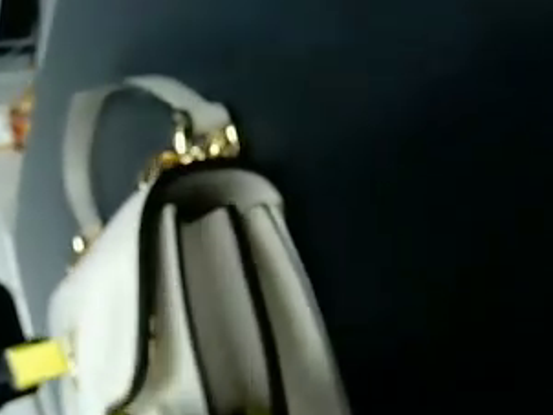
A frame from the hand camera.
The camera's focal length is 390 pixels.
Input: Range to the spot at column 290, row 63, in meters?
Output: The depth is 0.11 meters.
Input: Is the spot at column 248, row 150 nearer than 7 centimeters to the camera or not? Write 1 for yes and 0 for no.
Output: 0
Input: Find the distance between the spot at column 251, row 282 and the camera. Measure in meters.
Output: Roughly 0.11 meters from the viewpoint.
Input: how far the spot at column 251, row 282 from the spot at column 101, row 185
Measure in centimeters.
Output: Roughly 18 centimeters in a straight line.
